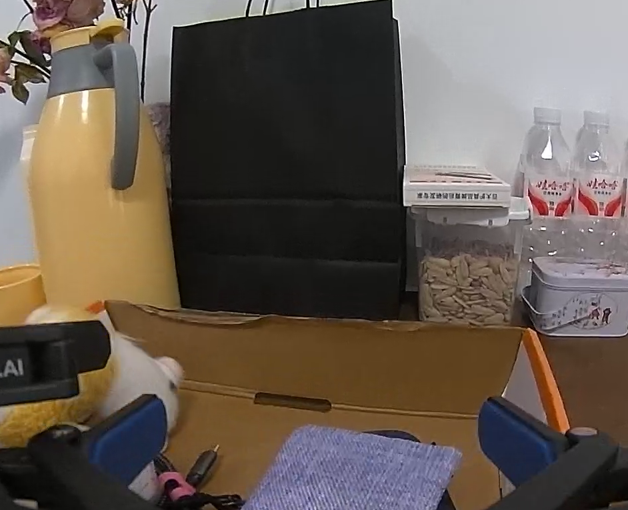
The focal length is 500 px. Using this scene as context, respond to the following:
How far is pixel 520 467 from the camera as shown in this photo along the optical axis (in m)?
0.103

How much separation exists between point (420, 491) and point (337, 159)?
34.8 centimetres

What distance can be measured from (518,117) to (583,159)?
9.1 centimetres

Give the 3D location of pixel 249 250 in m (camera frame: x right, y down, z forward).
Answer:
(-0.069, -0.005, 0.533)

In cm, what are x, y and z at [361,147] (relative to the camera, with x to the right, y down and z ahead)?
(4.6, -10.5, 47.4)

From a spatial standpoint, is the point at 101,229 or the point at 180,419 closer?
the point at 180,419

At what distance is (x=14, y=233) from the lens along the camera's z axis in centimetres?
76.0

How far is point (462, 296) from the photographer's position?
47.1 centimetres

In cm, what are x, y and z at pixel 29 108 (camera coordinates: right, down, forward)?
(-46.9, -24.7, 69.6)

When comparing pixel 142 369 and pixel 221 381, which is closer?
pixel 142 369

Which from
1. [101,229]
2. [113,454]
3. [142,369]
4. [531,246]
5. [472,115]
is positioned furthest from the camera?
[472,115]

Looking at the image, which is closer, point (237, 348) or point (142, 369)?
point (142, 369)

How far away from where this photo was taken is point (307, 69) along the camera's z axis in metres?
0.476

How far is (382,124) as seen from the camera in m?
0.461

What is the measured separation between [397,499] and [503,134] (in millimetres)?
465

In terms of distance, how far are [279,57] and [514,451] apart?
46.0cm

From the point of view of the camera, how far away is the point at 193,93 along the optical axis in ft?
1.696

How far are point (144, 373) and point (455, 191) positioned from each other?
0.966 ft

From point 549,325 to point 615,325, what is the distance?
74mm

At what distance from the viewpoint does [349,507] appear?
202mm

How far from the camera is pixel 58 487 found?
0.068m

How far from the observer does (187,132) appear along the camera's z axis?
527mm

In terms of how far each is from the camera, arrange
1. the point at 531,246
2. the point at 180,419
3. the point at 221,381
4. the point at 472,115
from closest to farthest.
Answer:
the point at 180,419 → the point at 221,381 → the point at 531,246 → the point at 472,115
